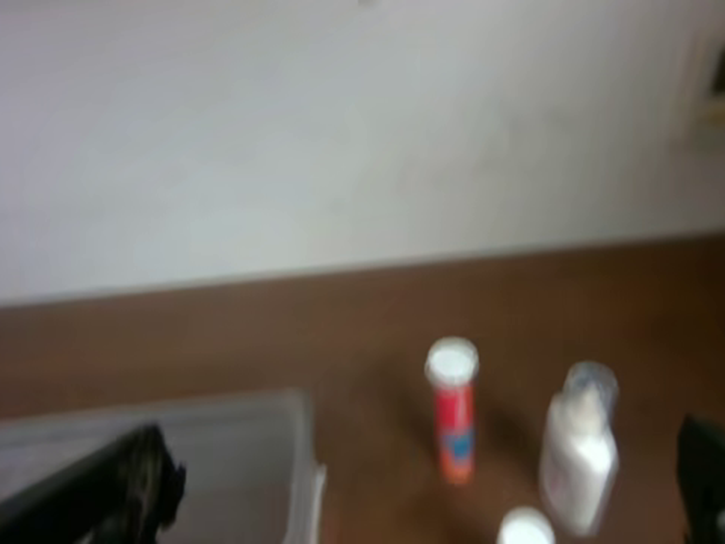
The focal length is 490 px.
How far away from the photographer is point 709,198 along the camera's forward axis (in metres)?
0.604

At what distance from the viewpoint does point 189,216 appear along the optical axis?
646mm

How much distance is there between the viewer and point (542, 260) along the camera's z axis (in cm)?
63.0

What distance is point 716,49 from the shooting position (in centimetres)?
49.4

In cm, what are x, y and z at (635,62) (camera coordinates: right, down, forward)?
(29.8, -22.9, 50.9)

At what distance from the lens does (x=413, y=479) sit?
1.375 feet

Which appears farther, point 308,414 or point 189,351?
point 189,351

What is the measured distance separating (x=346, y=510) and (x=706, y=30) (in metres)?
0.593

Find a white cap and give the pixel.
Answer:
(524, 528)

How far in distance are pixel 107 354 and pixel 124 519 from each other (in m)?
0.586

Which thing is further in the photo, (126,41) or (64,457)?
(126,41)

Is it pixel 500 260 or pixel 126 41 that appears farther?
pixel 500 260

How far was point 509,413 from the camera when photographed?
45.5 cm

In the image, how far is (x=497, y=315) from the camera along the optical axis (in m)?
0.562

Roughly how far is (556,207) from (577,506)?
1.281ft

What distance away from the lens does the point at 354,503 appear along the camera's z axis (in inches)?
16.19

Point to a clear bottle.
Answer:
[580,445]

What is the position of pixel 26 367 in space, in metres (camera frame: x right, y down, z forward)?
(-0.396, 0.114, 0.610)

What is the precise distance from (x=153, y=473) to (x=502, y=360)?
45.7 cm
